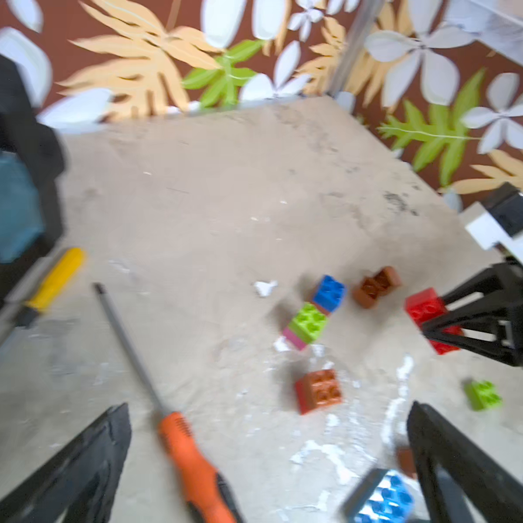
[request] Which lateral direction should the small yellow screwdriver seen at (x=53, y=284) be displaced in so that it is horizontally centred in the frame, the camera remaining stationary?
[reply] right
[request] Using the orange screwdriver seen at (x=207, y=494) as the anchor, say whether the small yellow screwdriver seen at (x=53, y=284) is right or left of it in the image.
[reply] left
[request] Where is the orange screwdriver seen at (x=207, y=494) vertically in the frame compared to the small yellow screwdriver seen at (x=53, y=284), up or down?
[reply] down
